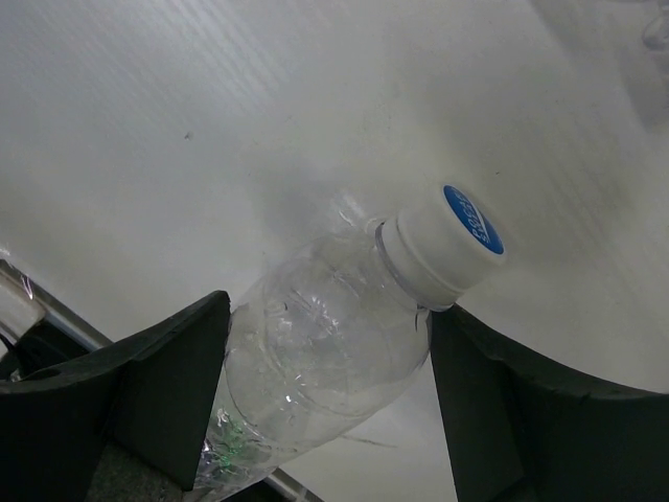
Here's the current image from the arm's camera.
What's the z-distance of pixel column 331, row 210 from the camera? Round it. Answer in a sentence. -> The z-distance from the camera to pixel column 331, row 210 is 15 centimetres.
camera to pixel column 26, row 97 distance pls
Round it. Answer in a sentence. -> The camera is separated from pixel column 26, row 97 by 15 centimetres.
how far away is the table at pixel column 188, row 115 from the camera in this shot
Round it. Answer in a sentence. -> The camera depth at the table at pixel column 188, row 115 is 15 centimetres.
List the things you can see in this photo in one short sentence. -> There is a clear plastic bottle, two dark gripper fingers, a pale table surface and part of a see-through object at the top right edge.
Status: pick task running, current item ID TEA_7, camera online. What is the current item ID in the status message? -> TEA_7
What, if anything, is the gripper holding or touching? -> A clear plastic bottle
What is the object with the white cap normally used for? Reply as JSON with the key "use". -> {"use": "holding drinks"}
